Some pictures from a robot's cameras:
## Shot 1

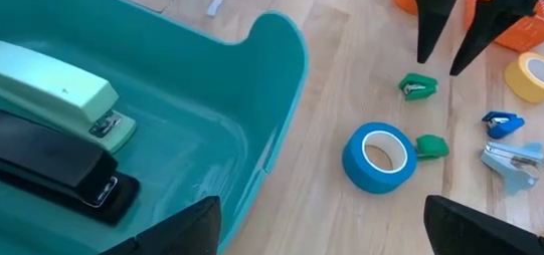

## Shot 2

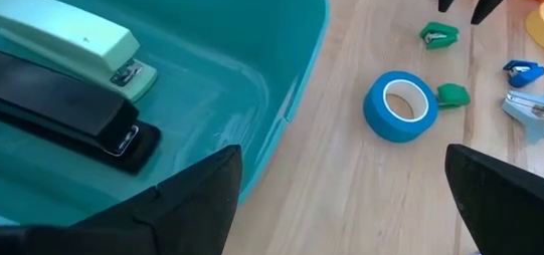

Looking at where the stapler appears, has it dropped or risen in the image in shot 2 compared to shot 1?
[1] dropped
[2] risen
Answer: 2
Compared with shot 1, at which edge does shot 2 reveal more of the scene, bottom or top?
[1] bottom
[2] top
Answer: 1
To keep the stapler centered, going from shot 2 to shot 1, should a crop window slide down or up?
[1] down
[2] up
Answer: 1
